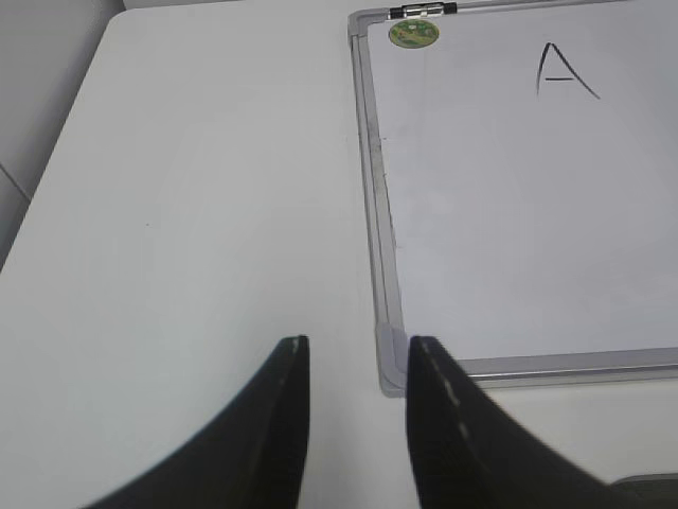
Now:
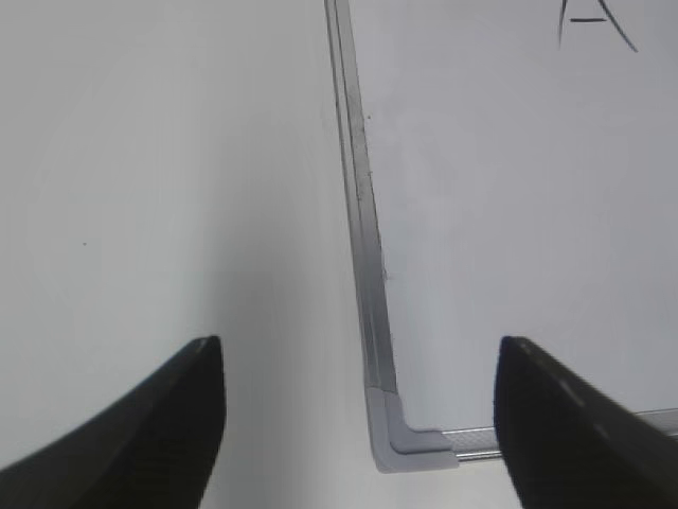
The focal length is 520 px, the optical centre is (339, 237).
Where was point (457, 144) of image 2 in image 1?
[455, 156]
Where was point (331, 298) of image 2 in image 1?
[348, 260]
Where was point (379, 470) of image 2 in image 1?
[383, 393]
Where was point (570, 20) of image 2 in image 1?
[545, 79]
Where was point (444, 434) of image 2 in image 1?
hidden
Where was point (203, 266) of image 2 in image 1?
[243, 236]
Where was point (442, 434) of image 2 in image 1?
hidden
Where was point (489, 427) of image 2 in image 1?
[485, 358]
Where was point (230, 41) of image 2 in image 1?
[278, 91]
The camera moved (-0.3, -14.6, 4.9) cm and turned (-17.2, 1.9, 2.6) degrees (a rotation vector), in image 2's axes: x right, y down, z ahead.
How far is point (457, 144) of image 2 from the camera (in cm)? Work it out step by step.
In image 1: (455, 156)
Lens distortion: small
Corrected for the turn = (455, 156) rotated by (17.2, -1.9, -2.6) degrees = (440, -21)
Disparity in y = -21 - 144 = -165 px
Pixels from centre = -21 - 237 = -258 px
Depth = (focal length * move down - pixels from centre * move ahead) / disparity = (520 * (-14.6) - (-258) * 4.9) / (-165) = (-7592 - (-1264.2)) / (-165) = -6327.8 / (-165) = 38.4 cm
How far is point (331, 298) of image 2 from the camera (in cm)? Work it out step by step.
In image 1: (348, 260)
Lens distortion: small
Corrected for the turn = (348, 260) rotated by (17.2, -1.9, -2.6) degrees = (328, 101)
Disparity in y = 101 - 298 = -197 px
Pixels from centre = 101 - 237 = -136 px
Depth = (focal length * move down - pixels from centre * move ahead) / disparity = (520 * (-14.6) - (-136) * 4.9) / (-197) = (-7592 - (-666.4)) / (-197) = -6925.6 / (-197) = 35.2 cm
